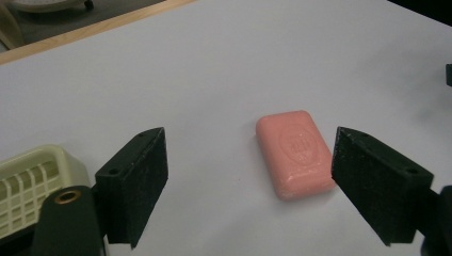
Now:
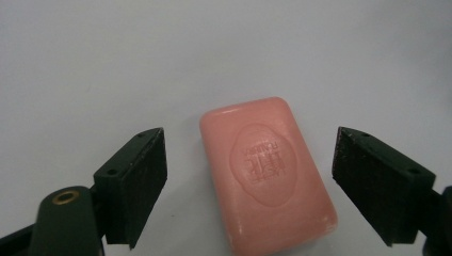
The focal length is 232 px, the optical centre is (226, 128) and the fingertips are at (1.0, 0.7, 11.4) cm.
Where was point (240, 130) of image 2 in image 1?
[283, 127]
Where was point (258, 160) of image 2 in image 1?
[295, 142]
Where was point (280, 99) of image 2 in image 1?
[306, 112]
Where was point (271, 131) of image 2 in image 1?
[302, 128]
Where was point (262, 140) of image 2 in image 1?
[297, 132]
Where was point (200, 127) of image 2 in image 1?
[257, 126]
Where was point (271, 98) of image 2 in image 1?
[300, 110]
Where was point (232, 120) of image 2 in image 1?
[279, 121]
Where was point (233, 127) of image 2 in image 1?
[279, 125]
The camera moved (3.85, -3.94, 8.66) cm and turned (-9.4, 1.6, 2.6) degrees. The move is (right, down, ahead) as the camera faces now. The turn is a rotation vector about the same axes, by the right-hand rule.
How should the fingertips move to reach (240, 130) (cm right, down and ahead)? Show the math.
Match in image 1: (283, 127)
Lens distortion: small
With the camera's turn undone = (283, 127) rotated by (9.4, -1.6, -2.6) degrees = (276, 86)
Shift in y = 86 - 130 = -44 px
Pixels from centre = 86 - 128 = -42 px
Depth = (focal length * move down - pixels from centre * move ahead) / shift = (232 * (-3.94) - (-42) * 8.66) / (-44) = (-914.08 - (-363.72)) / (-44) = -550.36 / (-44) = 12.5 cm
Right of the camera = (x - centre x) * depth / focal length = (240 - 226) * 12.5 / 232 = 0.8 cm
Down from the camera = (y - centre y) * depth / focal length = (130 - 128) * 12.5 / 232 = 0.1 cm
Offset = (right, down, depth) - fingertips = (0.8, 0.1, 12.5) - (1.0, 0.7, 11.4) = (-0.2, -0.6, 1.1) cm
Between the fingers? maybe
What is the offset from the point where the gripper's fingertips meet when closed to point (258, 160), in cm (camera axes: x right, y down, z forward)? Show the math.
Match in image 1: (295, 142)
Lens distortion: small
With the camera's turn undone = (295, 142) rotated by (9.4, -1.6, -2.6) degrees = (288, 101)
Shift in y = 101 - 160 = -59 px
Pixels from centre = 101 - 128 = -27 px
Depth = (focal length * move down - pixels from centre * move ahead) / shift = (232 * (-3.94) - (-27) * 8.66) / (-59) = (-914.08 - (-233.82)) / (-59) = -680.26 / (-59) = 11.5 cm
Right of the camera = (x - centre x) * depth / focal length = (258 - 226) * 11.5 / 232 = 1.6 cm
Down from the camera = (y - centre y) * depth / focal length = (160 - 128) * 11.5 / 232 = 1.6 cm
Offset = (right, down, depth) - fingertips = (1.6, 1.6, 11.5) - (1.0, 0.7, 11.4) = (0.6, 0.9, 0.1) cm
Between the fingers? yes
